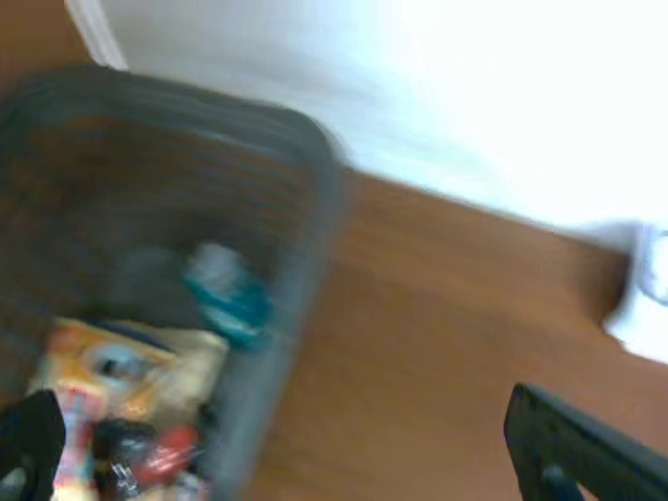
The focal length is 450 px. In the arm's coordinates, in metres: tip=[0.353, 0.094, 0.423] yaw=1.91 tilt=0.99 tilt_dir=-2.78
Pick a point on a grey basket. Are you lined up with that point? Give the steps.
Grey basket: pixel (117, 167)
Going straight down, the gripper lands at: (296, 496)
Gap right in the picture ≈ -0.183 m
Gap up in the picture ≈ 0.288 m
Picture right, in the arm's axes = (cos(yaw), sin(yaw)) = (cos(1.91), sin(1.91)) = (-0.333, 0.943)
Picture up, in the arm's axes = (-sin(yaw), cos(yaw)) = (-0.943, -0.333)
Move = gap right * picture right + gap up * picture up = -0.183 * (-0.333, 0.943) + 0.288 * (-0.943, -0.333) = (-0.211, -0.268) m
Target = tip + move = (0.353, 0.094) + (-0.211, -0.268) = (0.142, -0.174) m
Length of the move = sqrt((-0.211)^2 + (-0.268)^2) = 0.341 m
Lined up (within 0.02 m)? 0.341 >= 0.02, so no
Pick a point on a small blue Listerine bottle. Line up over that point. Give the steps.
Small blue Listerine bottle: pixel (226, 287)
Going straight down, the gripper lands at: (296, 496)
Gap right in the picture ≈ -0.063 m
Gap up in the picture ≈ 0.159 m
Picture right, in the arm's axes = (cos(yaw), sin(yaw)) = (cos(1.91), sin(1.91)) = (-0.333, 0.943)
Picture up, in the arm's axes = (-sin(yaw), cos(yaw)) = (-0.943, -0.333)
Move = gap right * picture right + gap up * picture up = -0.063 * (-0.333, 0.943) + 0.159 * (-0.943, -0.333) = (-0.129, -0.112) m
Target = tip + move = (0.353, 0.094) + (-0.129, -0.112) = (0.224, -0.018) m
Length of the move = sqrt((-0.129)^2 + (-0.112)^2) = 0.171 m
Lined up before the move (within 0.02 m)? 0.171 >= 0.02, so no
